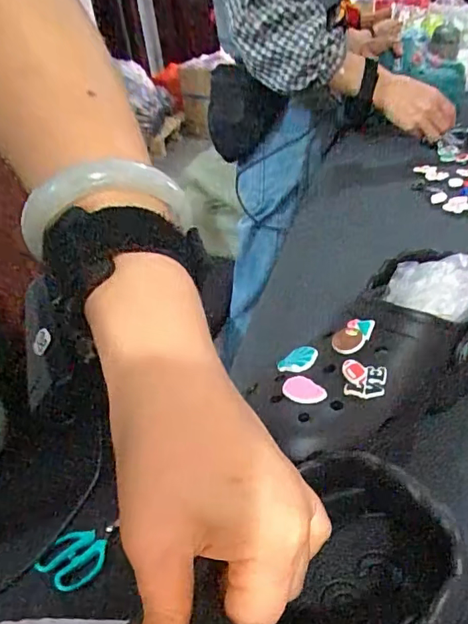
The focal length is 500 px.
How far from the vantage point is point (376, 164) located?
95.1cm

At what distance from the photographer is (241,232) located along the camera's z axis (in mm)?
1100

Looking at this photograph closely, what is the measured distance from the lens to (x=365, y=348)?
308 mm

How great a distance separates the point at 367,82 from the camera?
829 millimetres

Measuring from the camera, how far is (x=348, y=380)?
0.29 meters

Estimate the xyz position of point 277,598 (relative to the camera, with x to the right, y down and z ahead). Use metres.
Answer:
(0.015, 0.101, 0.161)

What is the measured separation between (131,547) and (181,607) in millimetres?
29

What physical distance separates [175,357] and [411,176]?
2.530 ft

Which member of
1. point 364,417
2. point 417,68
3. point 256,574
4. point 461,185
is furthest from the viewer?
point 417,68

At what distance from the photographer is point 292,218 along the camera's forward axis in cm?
103.2

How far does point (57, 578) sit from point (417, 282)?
61.0cm

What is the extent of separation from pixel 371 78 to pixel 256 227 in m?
0.34

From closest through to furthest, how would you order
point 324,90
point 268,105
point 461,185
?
1. point 461,185
2. point 324,90
3. point 268,105

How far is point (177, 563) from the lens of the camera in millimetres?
169

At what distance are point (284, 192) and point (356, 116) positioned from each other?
188mm

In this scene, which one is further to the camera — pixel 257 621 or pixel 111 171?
pixel 111 171

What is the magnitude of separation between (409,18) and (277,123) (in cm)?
171.9

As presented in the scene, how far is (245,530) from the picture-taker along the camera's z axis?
158 millimetres

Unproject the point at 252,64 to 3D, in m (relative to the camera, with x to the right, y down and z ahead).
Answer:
(0.037, -0.379, 0.879)

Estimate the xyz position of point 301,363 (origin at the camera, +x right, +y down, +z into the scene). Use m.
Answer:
(0.044, 0.034, 0.318)

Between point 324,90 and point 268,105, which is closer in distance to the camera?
point 324,90

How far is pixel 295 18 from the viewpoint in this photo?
81.0 cm
